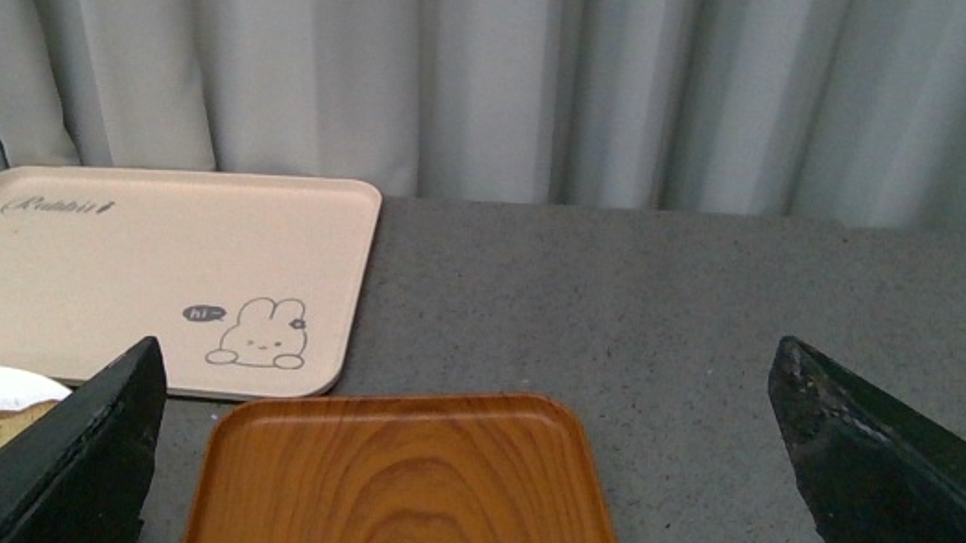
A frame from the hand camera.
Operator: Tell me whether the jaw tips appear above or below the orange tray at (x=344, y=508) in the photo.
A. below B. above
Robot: B
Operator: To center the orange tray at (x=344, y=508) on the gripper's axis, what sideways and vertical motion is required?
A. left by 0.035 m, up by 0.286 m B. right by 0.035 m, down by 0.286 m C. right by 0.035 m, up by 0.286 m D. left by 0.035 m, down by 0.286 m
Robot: D
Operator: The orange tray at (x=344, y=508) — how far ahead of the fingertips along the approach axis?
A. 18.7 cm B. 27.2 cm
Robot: A
